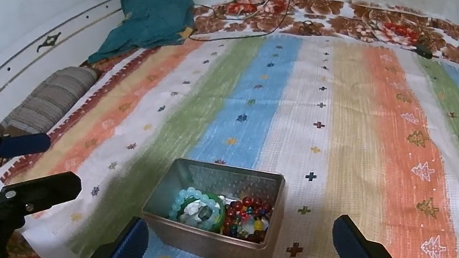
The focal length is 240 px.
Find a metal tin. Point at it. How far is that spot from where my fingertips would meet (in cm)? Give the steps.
Where the fingertips would meet: at (246, 222), depth ~ 12.9 cm
Metal tin: at (222, 180), depth ~ 30.3 cm
Forward = object depth - fingertip depth = 30.3 - 12.9 = 17.4 cm
Right of the fingertips ~ -2.9 cm
Down from the fingertips ~ -0.6 cm
Total distance = sqrt(forward**2 + right**2 + down**2) = sqrt(17.4**2 + (-2.9)**2 + (-0.6)**2) = 17.7 cm
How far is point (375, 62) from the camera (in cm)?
55.8
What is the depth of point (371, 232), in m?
0.256
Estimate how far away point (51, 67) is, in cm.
74.9
